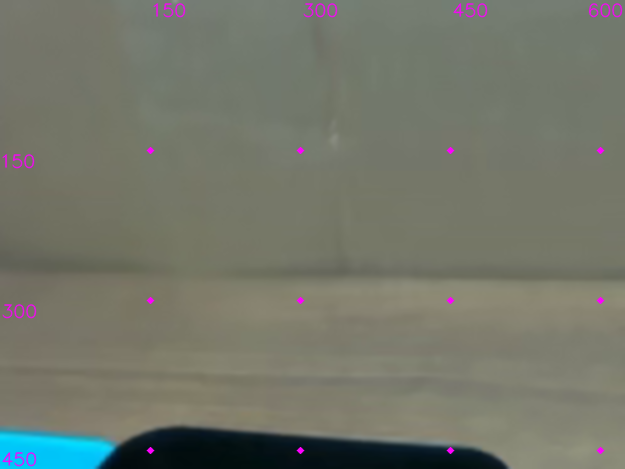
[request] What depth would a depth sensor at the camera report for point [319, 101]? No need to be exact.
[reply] 61 cm
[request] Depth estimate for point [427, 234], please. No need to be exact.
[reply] 63 cm
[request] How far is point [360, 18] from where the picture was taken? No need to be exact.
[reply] 58 cm
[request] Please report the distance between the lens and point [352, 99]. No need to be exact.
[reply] 60 cm
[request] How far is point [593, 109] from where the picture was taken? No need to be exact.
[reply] 55 cm
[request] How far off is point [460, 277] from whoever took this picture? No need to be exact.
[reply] 63 cm
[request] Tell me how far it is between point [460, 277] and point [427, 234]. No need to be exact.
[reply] 4 cm
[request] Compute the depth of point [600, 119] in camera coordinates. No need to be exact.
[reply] 55 cm
